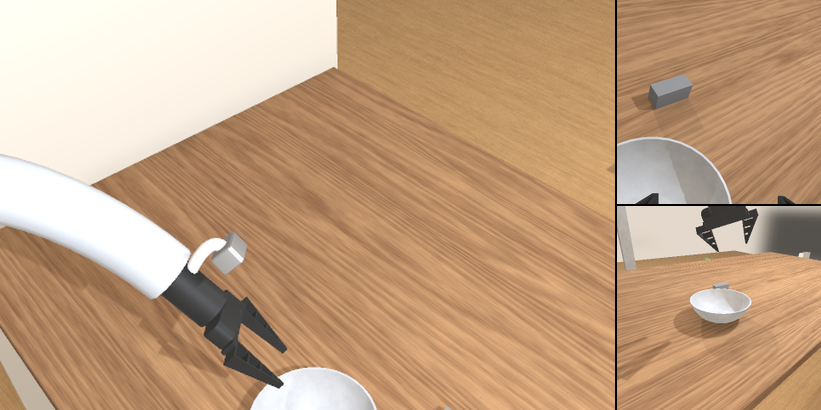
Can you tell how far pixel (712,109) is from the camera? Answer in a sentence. The distance between the lens and pixel (712,109) is 0.43 meters.
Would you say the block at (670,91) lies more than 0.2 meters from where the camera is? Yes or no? yes
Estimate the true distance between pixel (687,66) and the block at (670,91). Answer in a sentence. The straight-line distance between pixel (687,66) and the block at (670,91) is 0.10 meters.
